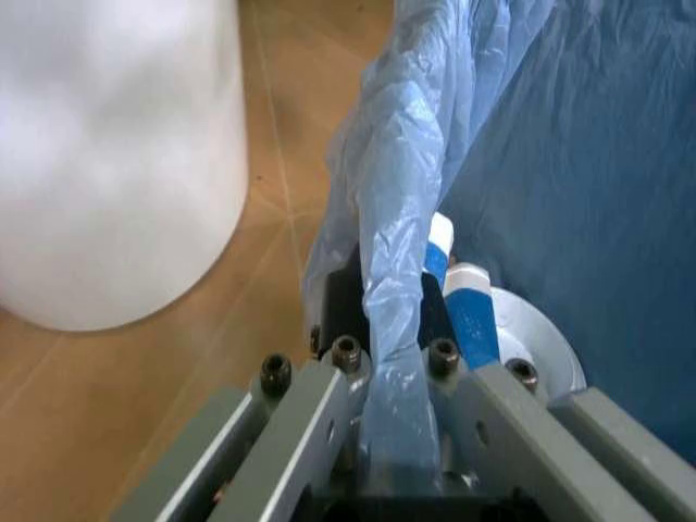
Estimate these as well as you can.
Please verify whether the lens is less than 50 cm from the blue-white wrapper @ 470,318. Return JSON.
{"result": true}
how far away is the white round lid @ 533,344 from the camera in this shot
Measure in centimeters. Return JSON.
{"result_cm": 23.2}
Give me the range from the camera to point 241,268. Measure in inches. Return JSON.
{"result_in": 18.3}
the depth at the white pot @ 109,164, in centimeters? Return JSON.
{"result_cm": 25.7}
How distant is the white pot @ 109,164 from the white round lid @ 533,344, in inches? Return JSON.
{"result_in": 12.4}
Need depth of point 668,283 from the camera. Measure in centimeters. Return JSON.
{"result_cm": 18.6}
